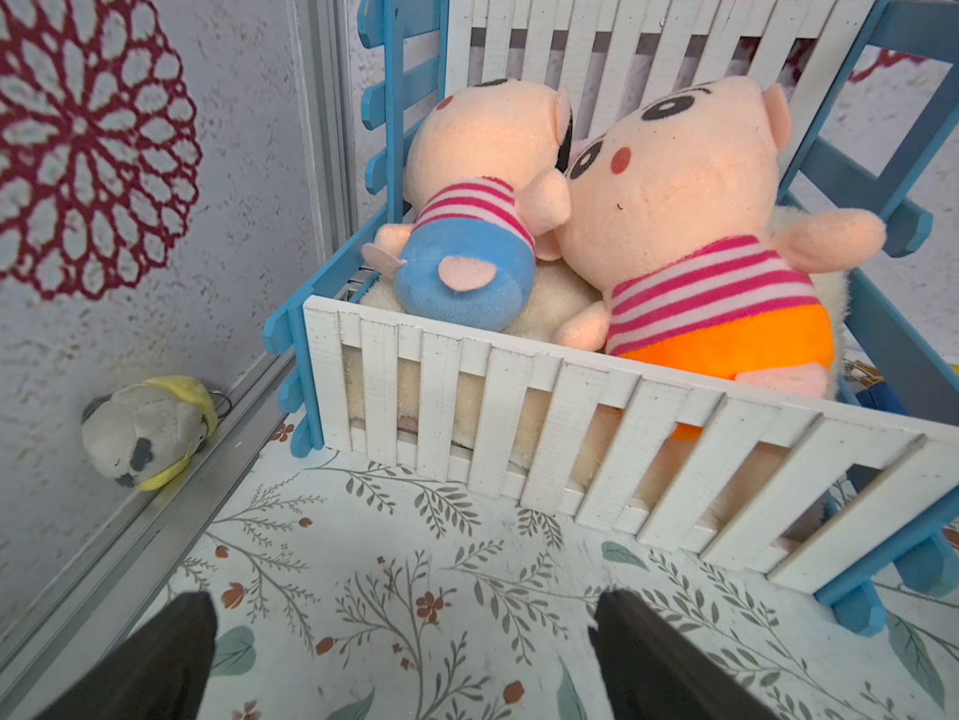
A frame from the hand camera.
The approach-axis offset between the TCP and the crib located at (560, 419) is 0.11 meters.
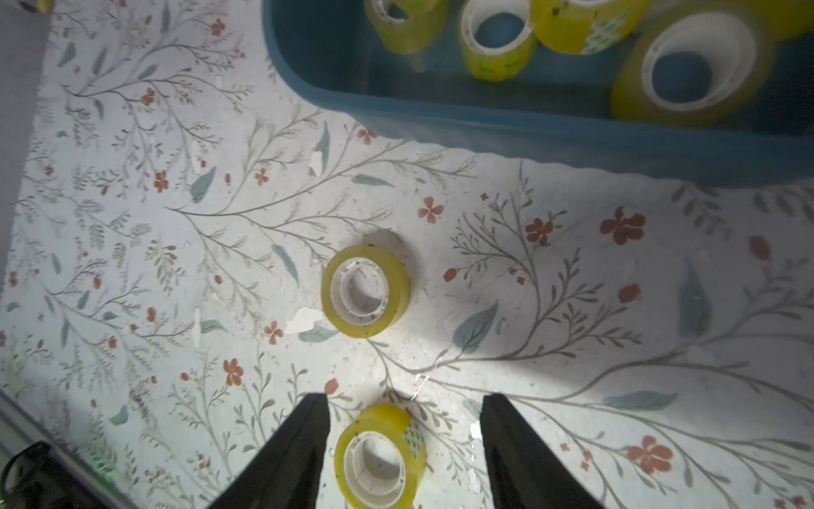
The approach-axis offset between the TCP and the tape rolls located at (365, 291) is 0.09 meters.
